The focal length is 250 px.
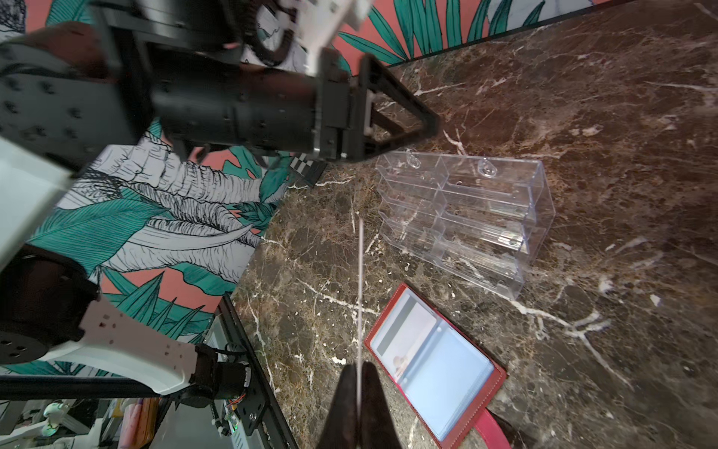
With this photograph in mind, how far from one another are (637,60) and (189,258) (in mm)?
915

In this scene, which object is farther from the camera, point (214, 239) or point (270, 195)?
point (270, 195)

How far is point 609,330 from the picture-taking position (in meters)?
0.220

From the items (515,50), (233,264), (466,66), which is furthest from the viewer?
(233,264)

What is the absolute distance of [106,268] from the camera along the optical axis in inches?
23.44

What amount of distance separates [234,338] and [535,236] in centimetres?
67.3

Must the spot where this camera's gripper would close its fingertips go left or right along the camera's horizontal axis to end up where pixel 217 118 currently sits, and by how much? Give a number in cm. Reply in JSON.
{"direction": "left", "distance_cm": 9.5}

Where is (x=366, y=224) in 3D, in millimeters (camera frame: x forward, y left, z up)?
(473, -21, 11)

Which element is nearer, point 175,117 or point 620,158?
point 175,117

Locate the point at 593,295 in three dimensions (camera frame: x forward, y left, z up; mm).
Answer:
(235, -223, -56)

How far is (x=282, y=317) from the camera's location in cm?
54.3

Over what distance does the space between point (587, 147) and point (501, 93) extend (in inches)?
5.98

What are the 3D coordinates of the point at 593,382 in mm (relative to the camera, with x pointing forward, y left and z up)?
(215, -204, -122)

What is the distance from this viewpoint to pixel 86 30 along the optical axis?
0.169m

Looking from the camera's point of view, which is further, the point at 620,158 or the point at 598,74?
the point at 598,74

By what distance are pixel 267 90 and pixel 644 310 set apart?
344 millimetres

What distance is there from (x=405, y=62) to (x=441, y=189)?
457 mm

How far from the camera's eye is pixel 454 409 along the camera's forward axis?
268 mm

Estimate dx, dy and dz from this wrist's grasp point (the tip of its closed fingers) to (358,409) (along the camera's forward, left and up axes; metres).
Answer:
(-0.023, 0.000, 0.003)

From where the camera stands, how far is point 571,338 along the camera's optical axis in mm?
234

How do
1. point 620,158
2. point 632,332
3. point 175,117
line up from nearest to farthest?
point 175,117
point 632,332
point 620,158

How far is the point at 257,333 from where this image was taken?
58.3cm

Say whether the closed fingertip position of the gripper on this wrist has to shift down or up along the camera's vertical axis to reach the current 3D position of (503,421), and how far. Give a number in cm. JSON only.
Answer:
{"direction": "down", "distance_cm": 12.2}

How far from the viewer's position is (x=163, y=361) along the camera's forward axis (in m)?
0.382

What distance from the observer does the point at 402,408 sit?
31.2 cm

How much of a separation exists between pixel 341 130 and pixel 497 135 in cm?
29.0

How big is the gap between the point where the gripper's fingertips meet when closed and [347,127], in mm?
142
